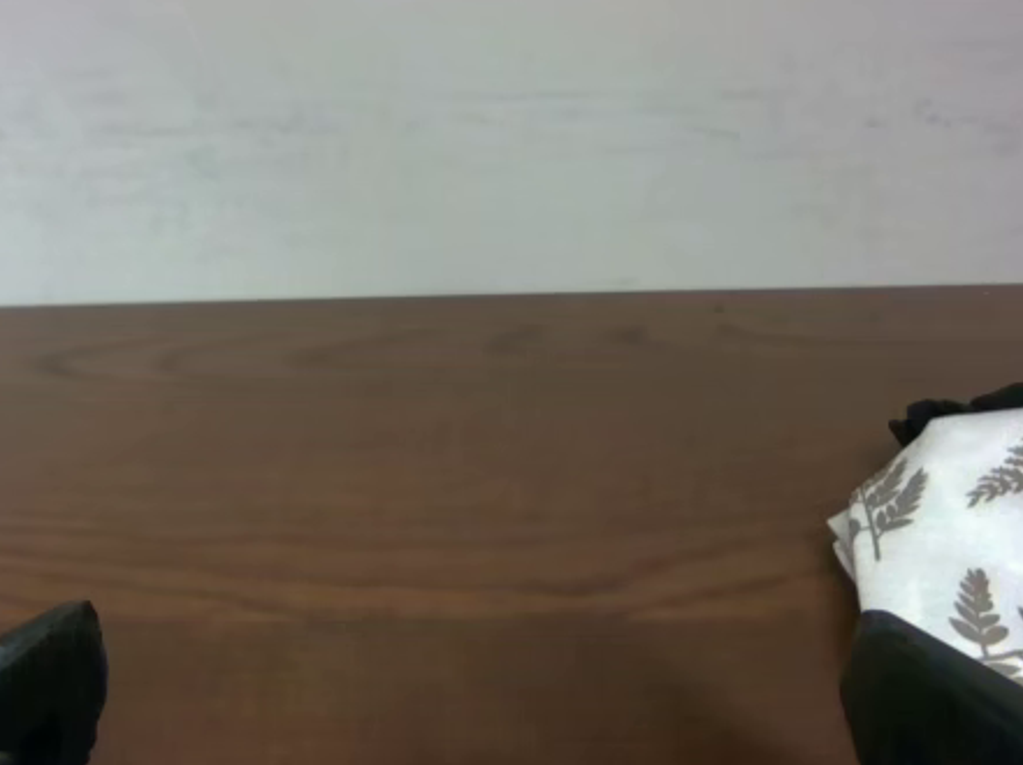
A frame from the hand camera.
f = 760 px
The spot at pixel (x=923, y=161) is 3.9 in above the table.
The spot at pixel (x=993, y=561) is 2.5 in above the table.
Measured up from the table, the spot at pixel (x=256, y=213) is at 2.8 in.
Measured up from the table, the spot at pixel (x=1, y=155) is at 4.8 in.
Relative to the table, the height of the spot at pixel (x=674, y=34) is 7.5 in.
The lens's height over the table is 9.7 in.
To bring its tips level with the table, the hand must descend 6.6 in.
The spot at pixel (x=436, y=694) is 0.0 in above the table.
